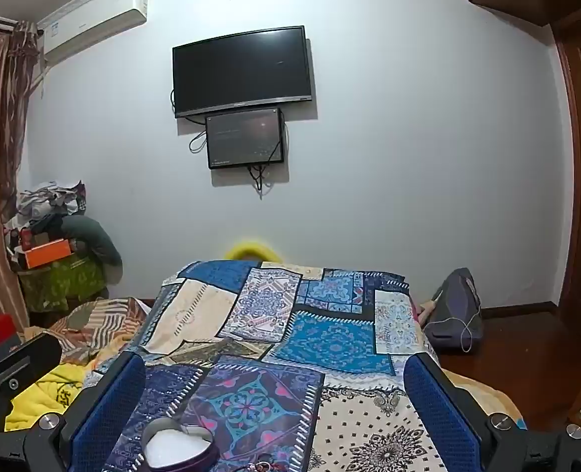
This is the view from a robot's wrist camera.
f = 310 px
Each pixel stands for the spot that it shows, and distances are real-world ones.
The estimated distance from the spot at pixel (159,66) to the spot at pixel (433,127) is 1.6m.
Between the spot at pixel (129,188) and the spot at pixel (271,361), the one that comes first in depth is the spot at pixel (271,361).
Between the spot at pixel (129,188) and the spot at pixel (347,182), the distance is 1.3m.
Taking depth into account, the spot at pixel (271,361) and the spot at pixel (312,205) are 1.1m apart.
